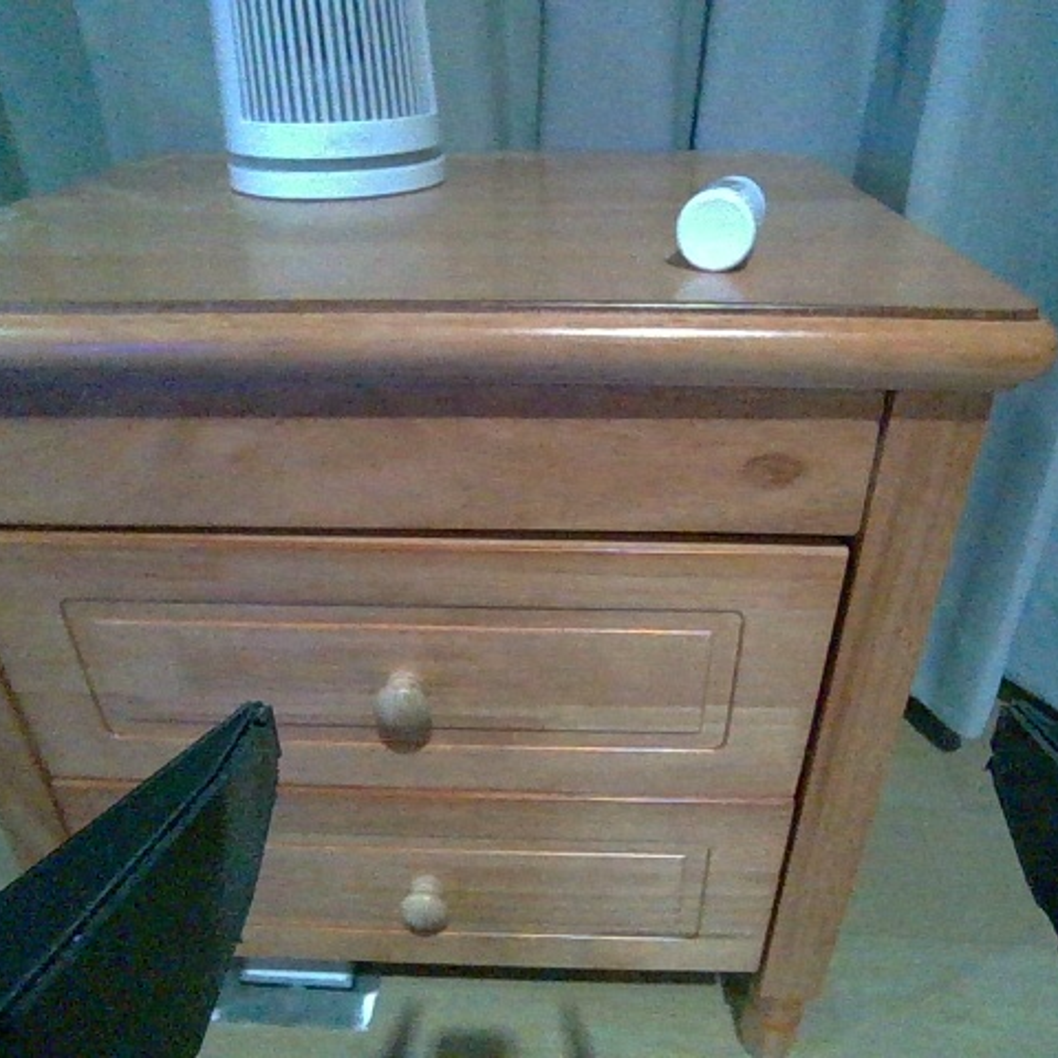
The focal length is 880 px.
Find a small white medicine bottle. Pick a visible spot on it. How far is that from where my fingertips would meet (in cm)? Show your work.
Where the fingertips would meet: at (627, 736), depth ≈ 10.0 cm
Small white medicine bottle: at (717, 223), depth ≈ 33.3 cm
Forward = object depth - fingertip depth = 33.3 - 10.0 = 23.3 cm
Right of the fingertips ≈ 5.3 cm
Down from the fingertips ≈ -14.3 cm
Distance = √(forward² + right² + down²) = √(23.3² + 5.3² + (-14.3)²) = 27.8 cm
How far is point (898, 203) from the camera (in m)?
0.613
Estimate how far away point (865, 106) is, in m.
0.635
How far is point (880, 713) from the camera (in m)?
0.402
